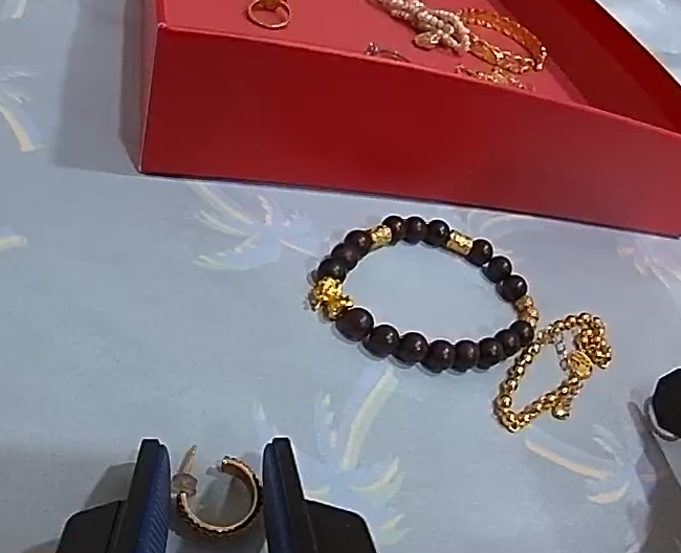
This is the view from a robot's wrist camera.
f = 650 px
Guess how far the spot at pixel (x=424, y=172) is from the lens. In centimetres, please.
Answer: 20.5cm.
Looking at this photo, what's the depth of the spot at pixel (x=580, y=201)? In centimetres, please.
Answer: 23.4cm.
Find the depth of the spot at pixel (x=547, y=386). In centimetres, please.
Answer: 17.9cm.
